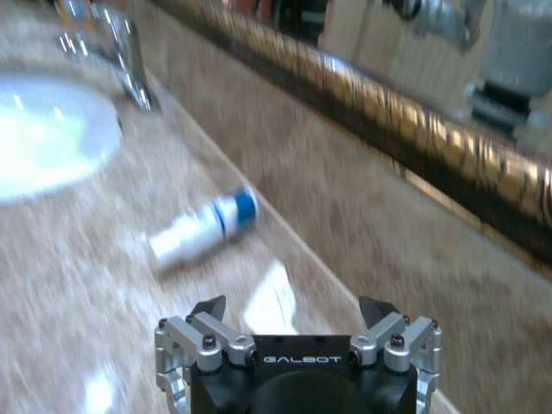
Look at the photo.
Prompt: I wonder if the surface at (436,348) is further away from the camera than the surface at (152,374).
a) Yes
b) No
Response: b

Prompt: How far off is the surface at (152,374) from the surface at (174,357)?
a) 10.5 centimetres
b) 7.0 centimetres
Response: a

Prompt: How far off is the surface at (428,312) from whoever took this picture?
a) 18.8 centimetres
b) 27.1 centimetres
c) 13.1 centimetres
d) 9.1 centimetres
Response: b

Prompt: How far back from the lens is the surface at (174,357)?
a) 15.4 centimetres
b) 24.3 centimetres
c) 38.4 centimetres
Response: a

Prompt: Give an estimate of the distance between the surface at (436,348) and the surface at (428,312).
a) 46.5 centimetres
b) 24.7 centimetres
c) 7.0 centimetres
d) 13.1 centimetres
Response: d

